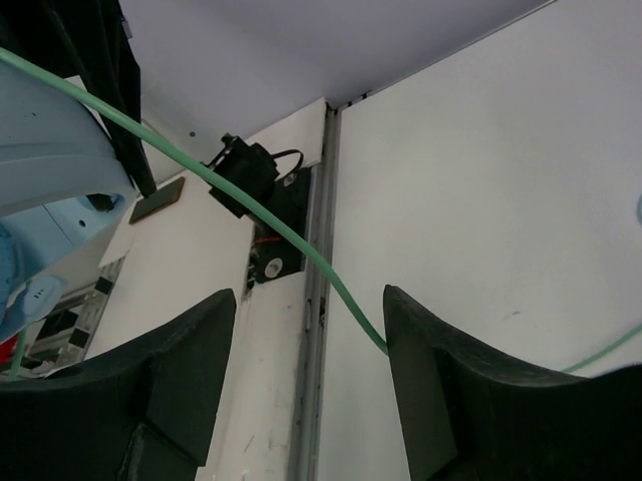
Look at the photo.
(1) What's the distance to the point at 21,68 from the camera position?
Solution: About 10.9 centimetres.
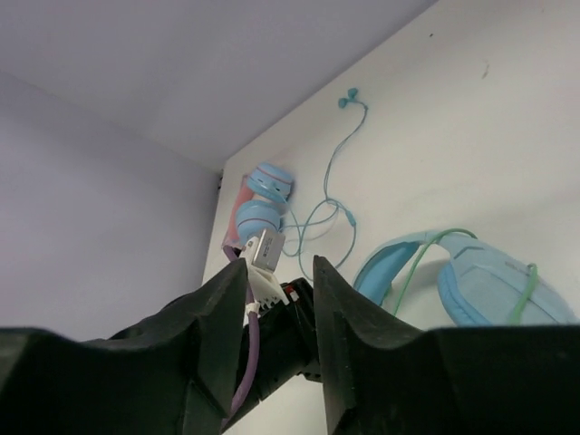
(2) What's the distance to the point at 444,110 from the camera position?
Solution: About 45.6 centimetres.
